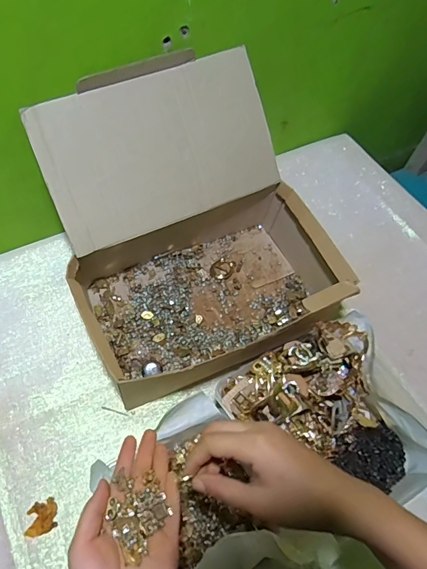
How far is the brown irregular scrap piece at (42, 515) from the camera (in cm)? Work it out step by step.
Opposite edges: (53, 497), (25, 536)
Real size ≈ 5.5 cm
Apparent size = √((53 − 25)² + (536 − 497)²) = 48 px
Focal length ≈ 400 px
Depth = focal length × real size / apparent size = 400 × 5.5 / 48 = 45.8 cm
